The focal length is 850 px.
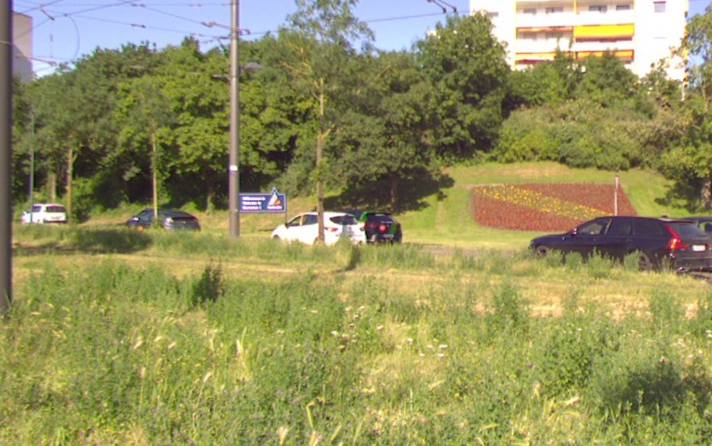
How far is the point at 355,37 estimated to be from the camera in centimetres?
2456

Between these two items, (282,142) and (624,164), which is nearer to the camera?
(624,164)

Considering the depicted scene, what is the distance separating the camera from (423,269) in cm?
1906

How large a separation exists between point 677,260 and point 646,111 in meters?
41.1

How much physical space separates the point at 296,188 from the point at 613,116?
21.6 m

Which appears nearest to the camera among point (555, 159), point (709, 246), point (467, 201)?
point (709, 246)

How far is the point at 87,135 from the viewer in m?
40.1

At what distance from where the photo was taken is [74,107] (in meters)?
40.1

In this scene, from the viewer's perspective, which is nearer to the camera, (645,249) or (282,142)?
(645,249)

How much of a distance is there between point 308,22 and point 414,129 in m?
19.7

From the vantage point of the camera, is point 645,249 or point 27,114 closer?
point 645,249

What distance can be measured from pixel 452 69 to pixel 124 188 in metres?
28.9

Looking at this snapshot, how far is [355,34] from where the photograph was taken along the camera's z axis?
24.5 metres

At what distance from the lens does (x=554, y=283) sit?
16.8m

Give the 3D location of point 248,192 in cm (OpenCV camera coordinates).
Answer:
(-688, -199, 5860)

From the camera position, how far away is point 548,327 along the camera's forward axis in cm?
1039

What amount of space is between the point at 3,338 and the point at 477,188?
44.4 metres

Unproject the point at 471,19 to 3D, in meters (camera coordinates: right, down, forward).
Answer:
(7.16, -12.29, 52.10)

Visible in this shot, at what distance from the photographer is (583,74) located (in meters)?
62.4

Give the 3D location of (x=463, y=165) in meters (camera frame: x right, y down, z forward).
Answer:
(6.85, -3.57, 53.81)

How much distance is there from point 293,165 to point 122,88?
1168 cm

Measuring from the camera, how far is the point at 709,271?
17.1m

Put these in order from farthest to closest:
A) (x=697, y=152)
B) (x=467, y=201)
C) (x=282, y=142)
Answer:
(x=282, y=142)
(x=467, y=201)
(x=697, y=152)
